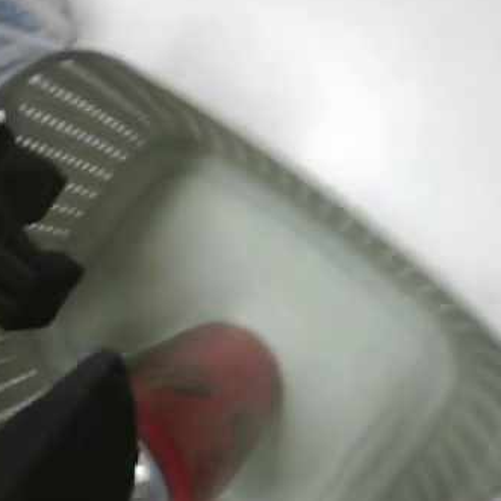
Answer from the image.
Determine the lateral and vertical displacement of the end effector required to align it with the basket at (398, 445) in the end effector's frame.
3.4 cm right / 17.6 cm down
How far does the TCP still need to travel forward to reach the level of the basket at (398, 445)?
20.6 cm
